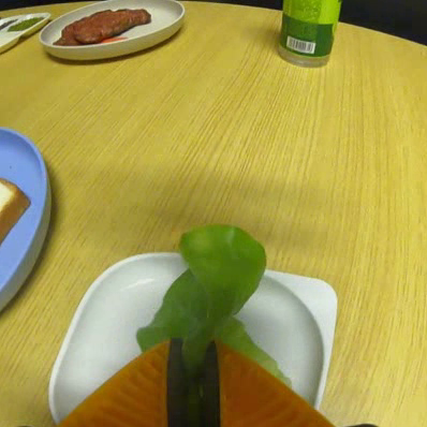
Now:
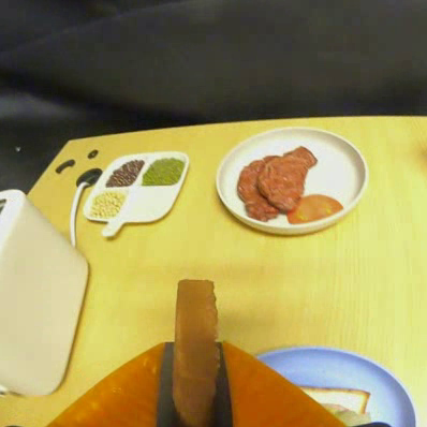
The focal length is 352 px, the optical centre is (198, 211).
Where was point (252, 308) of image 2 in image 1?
[5, 113]
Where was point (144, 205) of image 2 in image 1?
out of view
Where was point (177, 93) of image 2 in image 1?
out of view
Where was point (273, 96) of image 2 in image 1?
out of view
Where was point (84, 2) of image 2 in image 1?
out of view
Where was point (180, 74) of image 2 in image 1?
out of view
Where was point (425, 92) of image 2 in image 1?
out of view
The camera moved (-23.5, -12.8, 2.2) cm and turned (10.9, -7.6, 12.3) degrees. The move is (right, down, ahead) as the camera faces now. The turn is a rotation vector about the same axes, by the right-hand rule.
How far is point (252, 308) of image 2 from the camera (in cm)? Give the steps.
Same point in image 1: (5, 113)
Lens distortion: too large to triangulate
Depth by eye ≈ 34.7 cm
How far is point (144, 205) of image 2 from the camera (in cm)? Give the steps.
Same point in image 1: out of view, so can't triangulate
Depth by eye ≈ 48.8 cm
